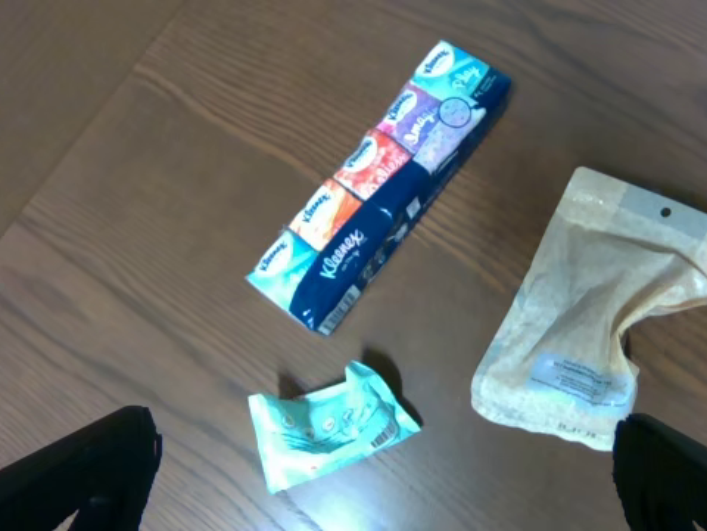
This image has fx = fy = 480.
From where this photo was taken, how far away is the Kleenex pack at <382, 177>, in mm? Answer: 383 millimeters
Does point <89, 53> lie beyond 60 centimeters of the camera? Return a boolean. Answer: false
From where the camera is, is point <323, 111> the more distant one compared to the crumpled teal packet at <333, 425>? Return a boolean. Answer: true
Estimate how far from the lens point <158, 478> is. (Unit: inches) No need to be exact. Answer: 17 inches
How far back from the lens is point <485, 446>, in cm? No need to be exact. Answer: 38 centimeters
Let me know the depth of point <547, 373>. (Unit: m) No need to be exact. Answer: 0.35 meters
